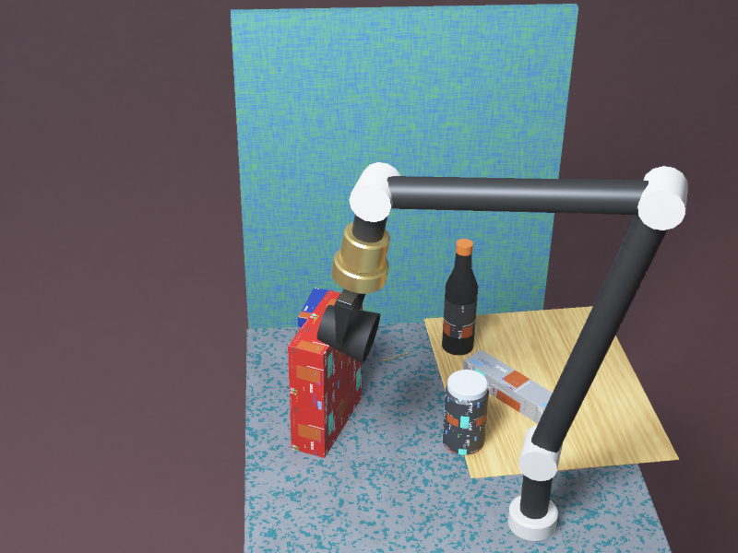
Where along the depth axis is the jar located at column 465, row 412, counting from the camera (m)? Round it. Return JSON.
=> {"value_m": 1.9}
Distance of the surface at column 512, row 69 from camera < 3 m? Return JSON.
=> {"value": true}
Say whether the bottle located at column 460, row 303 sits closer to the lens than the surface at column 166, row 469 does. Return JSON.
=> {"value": true}
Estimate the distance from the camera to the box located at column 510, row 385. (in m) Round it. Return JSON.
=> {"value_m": 2.1}
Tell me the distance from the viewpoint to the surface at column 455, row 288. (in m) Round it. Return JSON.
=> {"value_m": 2.1}
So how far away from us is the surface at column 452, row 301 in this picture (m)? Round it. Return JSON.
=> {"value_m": 2.2}
